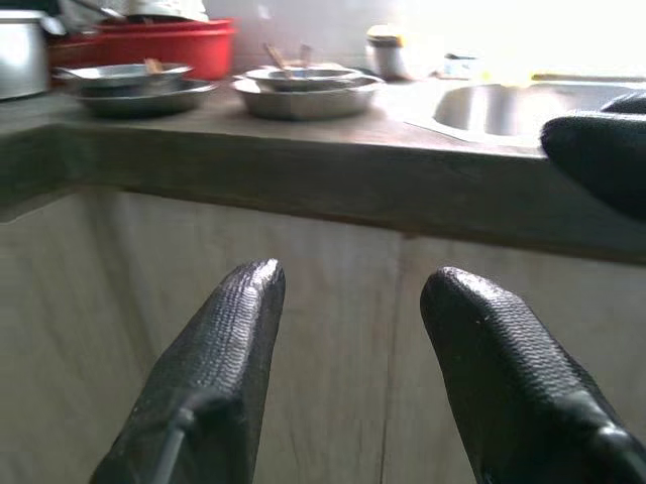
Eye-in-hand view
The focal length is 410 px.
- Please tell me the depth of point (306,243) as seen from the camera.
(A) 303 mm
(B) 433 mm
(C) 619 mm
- (B) 433 mm
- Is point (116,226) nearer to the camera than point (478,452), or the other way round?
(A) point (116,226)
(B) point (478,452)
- (B) point (478,452)
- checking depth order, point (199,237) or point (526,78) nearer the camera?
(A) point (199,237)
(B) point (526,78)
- (A) point (199,237)
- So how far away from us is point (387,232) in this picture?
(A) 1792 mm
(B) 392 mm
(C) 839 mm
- (B) 392 mm
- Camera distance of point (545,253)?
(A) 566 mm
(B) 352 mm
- (B) 352 mm
